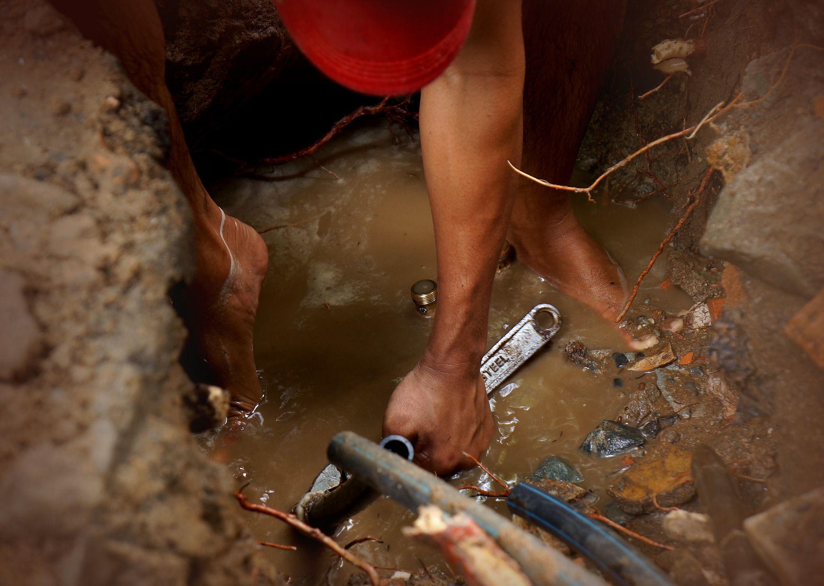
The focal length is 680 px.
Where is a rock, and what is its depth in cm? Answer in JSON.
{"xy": [655, 481], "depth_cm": 55.6}
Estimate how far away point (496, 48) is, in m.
0.549
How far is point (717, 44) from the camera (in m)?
0.731
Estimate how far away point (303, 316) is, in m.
0.801
